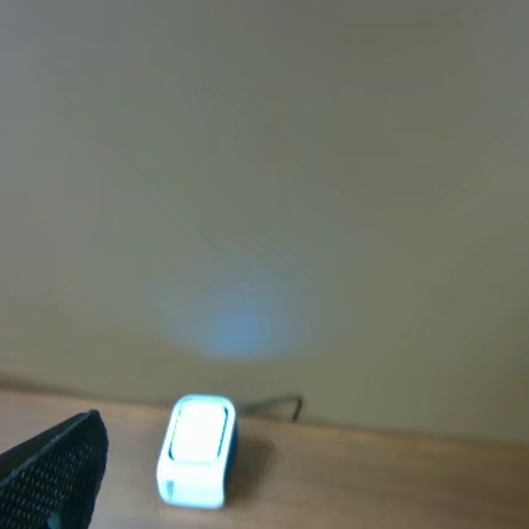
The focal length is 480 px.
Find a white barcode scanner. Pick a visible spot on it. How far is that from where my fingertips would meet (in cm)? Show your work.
Where the fingertips would meet: at (333, 438), depth ≈ 9.5 cm
White barcode scanner: at (200, 441), depth ≈ 64.6 cm
Forward = object depth - fingertip depth = 64.6 - 9.5 = 55.1 cm
Right of the fingertips ≈ -18.2 cm
Down from the fingertips ≈ 20.8 cm
Distance = √(forward² + right² + down²) = √(55.1² + (-18.2)² + 20.8²) = 61.6 cm
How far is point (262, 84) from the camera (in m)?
0.482
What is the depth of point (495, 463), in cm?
70.2
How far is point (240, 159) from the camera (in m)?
0.533
